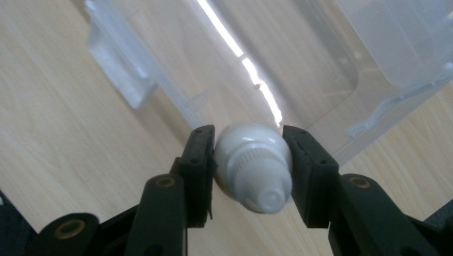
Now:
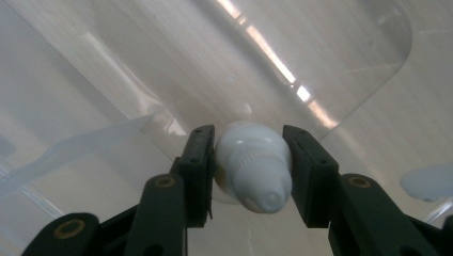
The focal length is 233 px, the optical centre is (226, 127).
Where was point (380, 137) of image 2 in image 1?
[339, 133]
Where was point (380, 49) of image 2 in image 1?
[342, 81]
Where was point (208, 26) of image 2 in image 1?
[248, 51]
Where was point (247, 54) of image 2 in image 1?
[267, 72]
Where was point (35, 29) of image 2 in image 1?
[143, 34]
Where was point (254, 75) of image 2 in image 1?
[270, 84]
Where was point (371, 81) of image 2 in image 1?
[335, 99]
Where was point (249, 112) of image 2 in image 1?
[264, 106]
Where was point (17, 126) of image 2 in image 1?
[111, 91]
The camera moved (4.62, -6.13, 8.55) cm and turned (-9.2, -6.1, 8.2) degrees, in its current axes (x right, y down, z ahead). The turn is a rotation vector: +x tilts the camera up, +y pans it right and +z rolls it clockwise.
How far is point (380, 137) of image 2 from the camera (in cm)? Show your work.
In image 1: (339, 133)
Lens distortion: small
Without the rotation = (339, 133) rotated by (9.2, 6.1, -8.2) degrees = (370, 75)
Disparity in y = 75 - 137 = -62 px
Pixels from centre = 75 - 127 = -52 px
Depth = (focal length * move down - pixels from centre * move ahead) / disparity = (233 * (-6.13) - (-52) * 8.55) / (-62) = (-1428.29 - (-444.6)) / (-62) = -983.69 / (-62) = 15.9 cm
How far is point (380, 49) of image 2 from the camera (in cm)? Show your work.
In image 1: (342, 81)
Lens distortion: small
Without the rotation = (342, 81) rotated by (9.2, 6.1, -8.2) degrees = (371, 16)
Disparity in y = 16 - 49 = -33 px
Pixels from centre = 16 - 127 = -111 px
Depth = (focal length * move down - pixels from centre * move ahead) / disparity = (233 * (-6.13) - (-111) * 8.55) / (-33) = (-1428.29 - (-949.05)) / (-33) = -479.24 / (-33) = 14.5 cm
